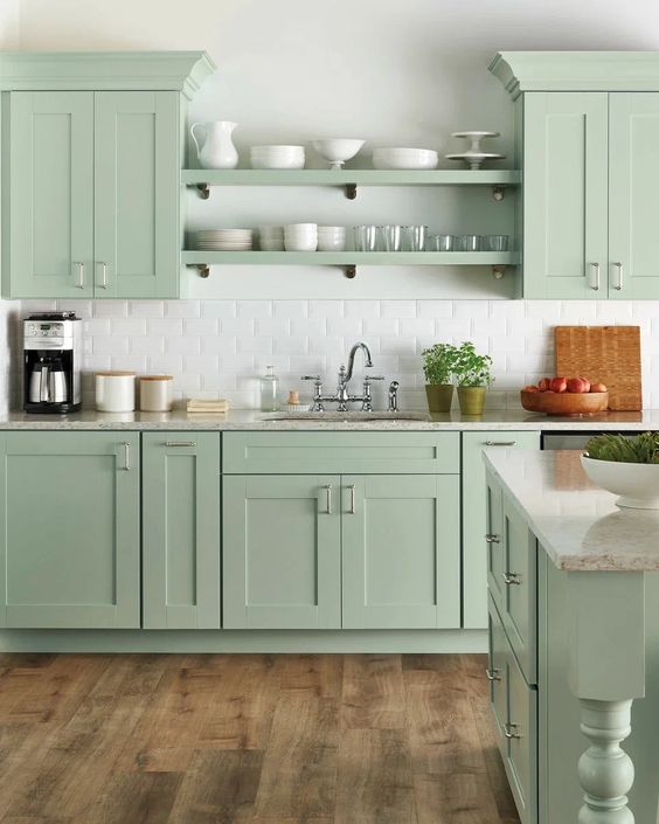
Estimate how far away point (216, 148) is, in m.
5.211
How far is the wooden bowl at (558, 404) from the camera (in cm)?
510.9
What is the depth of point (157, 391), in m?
5.379
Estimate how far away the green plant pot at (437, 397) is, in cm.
526.6
